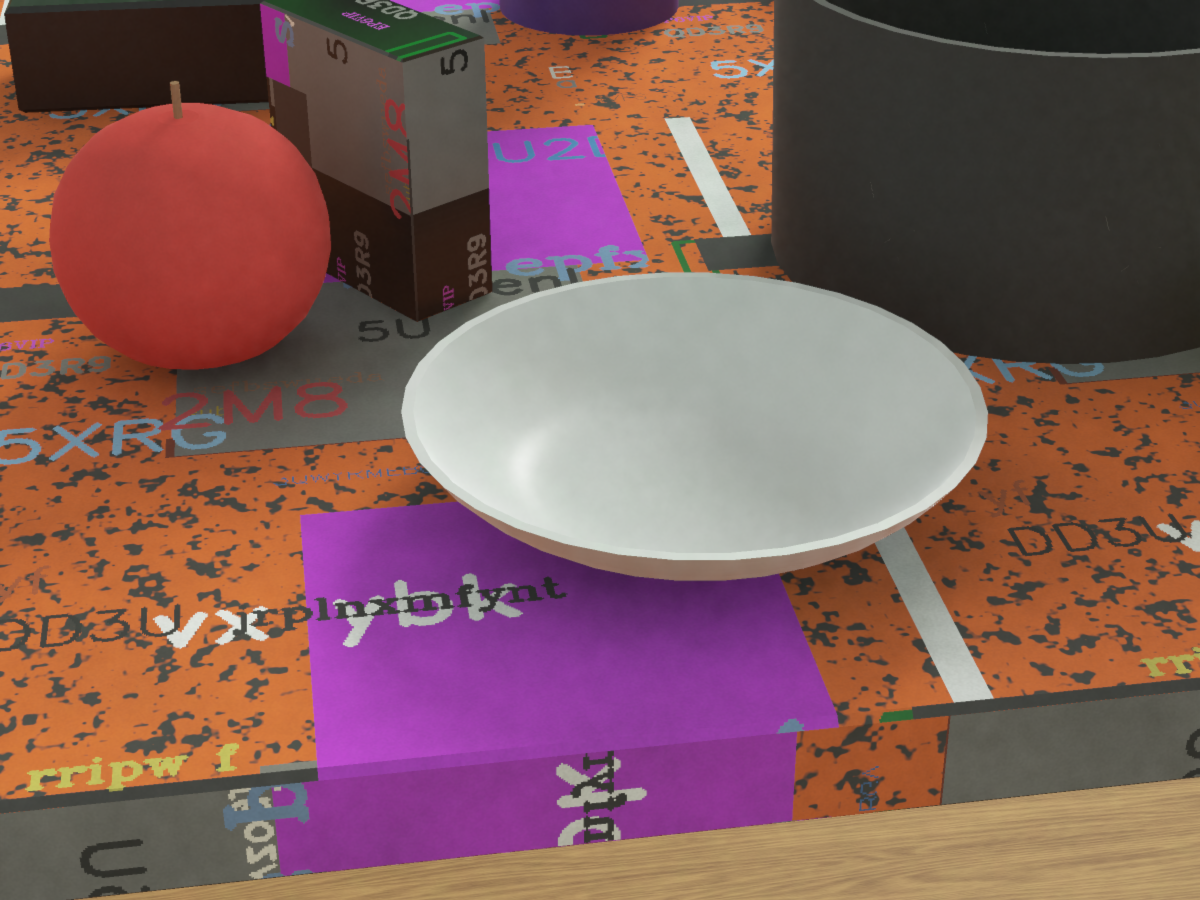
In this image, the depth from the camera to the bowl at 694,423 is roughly 58.3 centimetres.
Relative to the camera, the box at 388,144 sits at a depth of 62.1 centimetres.
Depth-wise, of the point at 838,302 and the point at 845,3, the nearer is the point at 838,302.
